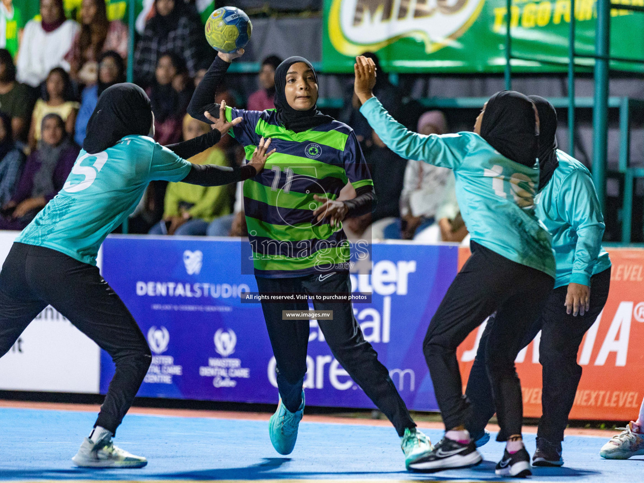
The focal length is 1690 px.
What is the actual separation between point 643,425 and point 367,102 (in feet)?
10.3

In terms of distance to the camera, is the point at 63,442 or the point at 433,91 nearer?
the point at 63,442

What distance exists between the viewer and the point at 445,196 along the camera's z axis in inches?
629

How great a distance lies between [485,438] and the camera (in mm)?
10228

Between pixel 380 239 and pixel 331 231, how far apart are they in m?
6.66

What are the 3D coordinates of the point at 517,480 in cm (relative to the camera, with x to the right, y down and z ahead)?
(98, 120, 848)

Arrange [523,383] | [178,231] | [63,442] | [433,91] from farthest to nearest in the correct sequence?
1. [433,91]
2. [178,231]
3. [523,383]
4. [63,442]

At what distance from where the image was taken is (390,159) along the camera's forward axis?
1690 centimetres

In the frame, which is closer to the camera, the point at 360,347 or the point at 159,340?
the point at 360,347

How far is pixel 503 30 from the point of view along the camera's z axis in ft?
57.8

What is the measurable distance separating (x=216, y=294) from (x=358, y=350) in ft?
17.3

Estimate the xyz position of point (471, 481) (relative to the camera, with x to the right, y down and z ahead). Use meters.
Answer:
(0.74, 1.19, 8.35)

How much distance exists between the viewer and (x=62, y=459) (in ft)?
31.4

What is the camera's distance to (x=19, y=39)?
68.2 ft

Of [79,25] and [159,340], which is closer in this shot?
[159,340]

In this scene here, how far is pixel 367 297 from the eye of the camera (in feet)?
45.8

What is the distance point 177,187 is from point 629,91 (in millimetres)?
5188

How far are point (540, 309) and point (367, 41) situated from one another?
10.2 meters

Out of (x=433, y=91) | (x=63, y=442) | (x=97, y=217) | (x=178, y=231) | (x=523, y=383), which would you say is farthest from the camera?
(x=433, y=91)

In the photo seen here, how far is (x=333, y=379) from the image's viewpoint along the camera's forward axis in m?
14.1

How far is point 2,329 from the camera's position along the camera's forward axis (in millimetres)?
9242

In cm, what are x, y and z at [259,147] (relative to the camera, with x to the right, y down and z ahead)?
(-36, -54, 961)

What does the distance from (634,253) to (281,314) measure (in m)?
4.42
